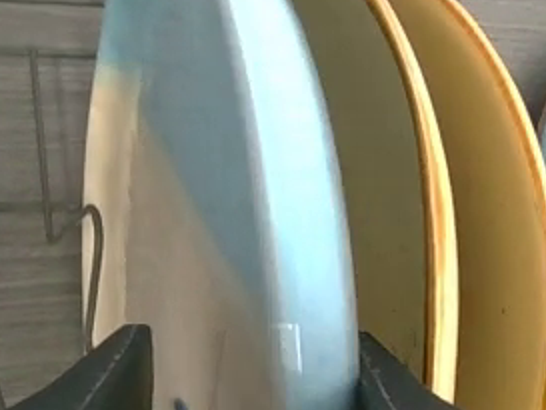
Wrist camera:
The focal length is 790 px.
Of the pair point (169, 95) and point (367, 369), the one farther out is point (169, 95).
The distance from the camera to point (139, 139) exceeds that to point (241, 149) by 9 cm.
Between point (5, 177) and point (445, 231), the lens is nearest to point (445, 231).
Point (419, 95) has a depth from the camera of 14 cm.
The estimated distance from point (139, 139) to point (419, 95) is 9 cm.
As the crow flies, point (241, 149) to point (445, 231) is 4 cm.
